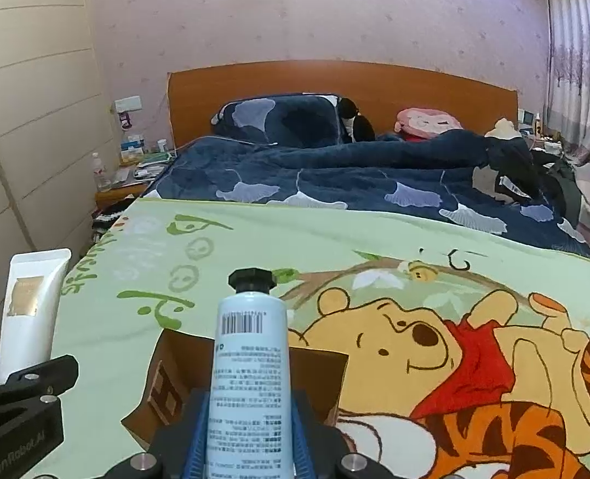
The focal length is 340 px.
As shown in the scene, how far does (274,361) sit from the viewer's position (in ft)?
0.335

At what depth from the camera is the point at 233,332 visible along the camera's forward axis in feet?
0.351

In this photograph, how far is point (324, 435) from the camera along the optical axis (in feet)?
0.268

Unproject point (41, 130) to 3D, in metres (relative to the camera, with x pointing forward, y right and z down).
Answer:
(1.115, -1.094, -0.546)

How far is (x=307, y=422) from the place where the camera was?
8.7 cm

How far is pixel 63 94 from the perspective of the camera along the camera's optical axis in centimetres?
120.7

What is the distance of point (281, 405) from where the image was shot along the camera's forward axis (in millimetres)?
93

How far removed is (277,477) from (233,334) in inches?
1.93

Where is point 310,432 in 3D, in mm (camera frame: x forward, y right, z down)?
(82, 6, 54)

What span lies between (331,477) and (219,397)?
4.4cm

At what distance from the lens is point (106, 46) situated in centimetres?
147.2

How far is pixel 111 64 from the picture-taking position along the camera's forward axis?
60.63 inches

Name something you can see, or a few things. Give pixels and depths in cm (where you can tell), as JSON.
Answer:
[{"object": "box", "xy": [166, 396]}, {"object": "pale blue hand-cream tube", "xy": [248, 423], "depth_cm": 8.7}]
